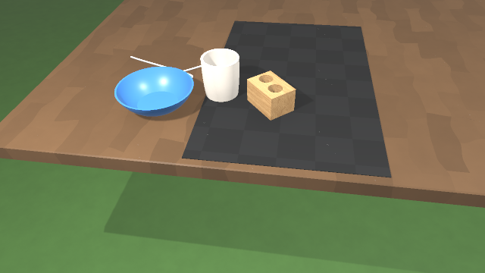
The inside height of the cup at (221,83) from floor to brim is 3 inches.
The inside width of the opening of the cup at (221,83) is 2 inches.
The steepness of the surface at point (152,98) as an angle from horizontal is 0°.
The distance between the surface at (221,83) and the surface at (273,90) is 4 inches.
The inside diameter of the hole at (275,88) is 1 inch.
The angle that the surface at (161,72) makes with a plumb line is 28°.
